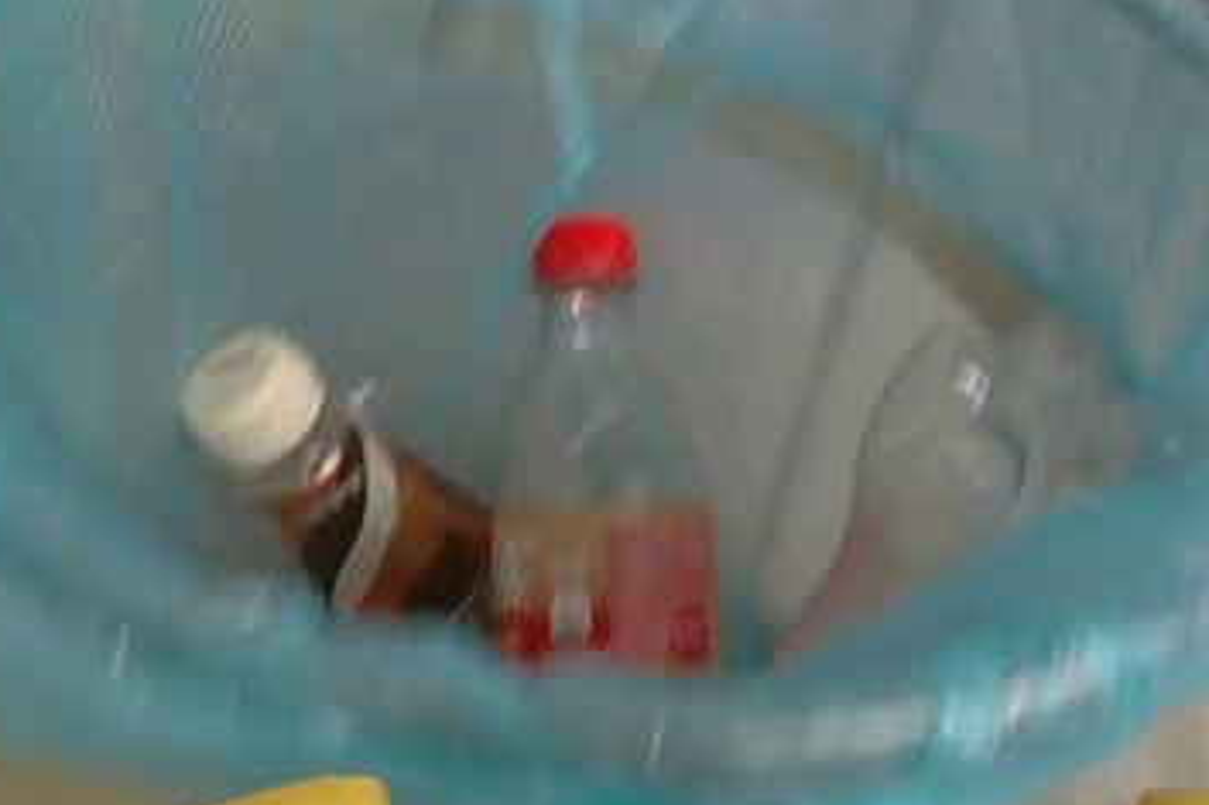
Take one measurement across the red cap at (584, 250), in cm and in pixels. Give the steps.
Physical size ≈ 2.8 cm
Endpoints: (536, 250), (635, 250)
Size in pixels = 635 - 536 = 99 px
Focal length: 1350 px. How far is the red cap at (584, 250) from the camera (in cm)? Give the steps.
Distance = focal length · physical size / size in pixels = 1350 · 2.8 / 99 = 38.2 cm
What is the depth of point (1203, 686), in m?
0.172
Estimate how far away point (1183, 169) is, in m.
0.286
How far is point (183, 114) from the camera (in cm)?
30.6
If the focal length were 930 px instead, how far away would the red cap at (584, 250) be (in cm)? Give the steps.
Distance = focal length · physical size / size in pixels = 930 · 2.8 / 99 = 26.3 cm
